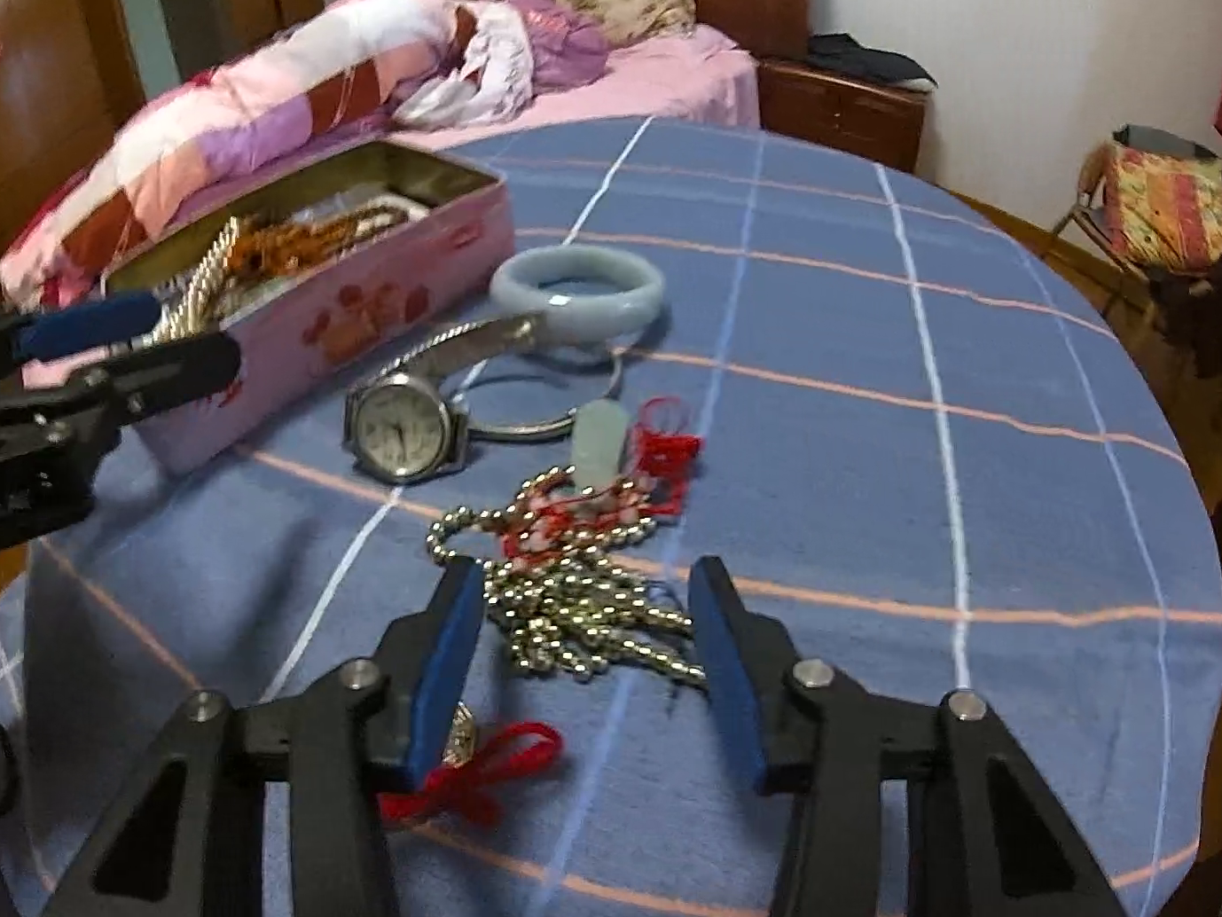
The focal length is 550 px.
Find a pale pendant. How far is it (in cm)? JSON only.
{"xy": [600, 443], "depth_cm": 17.0}
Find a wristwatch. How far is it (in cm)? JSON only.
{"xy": [410, 430], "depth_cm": 17.2}
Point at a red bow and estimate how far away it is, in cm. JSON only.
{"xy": [476, 776], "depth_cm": 10.3}
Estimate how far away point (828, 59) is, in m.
1.265
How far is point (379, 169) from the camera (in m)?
0.313
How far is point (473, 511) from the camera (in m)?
0.166
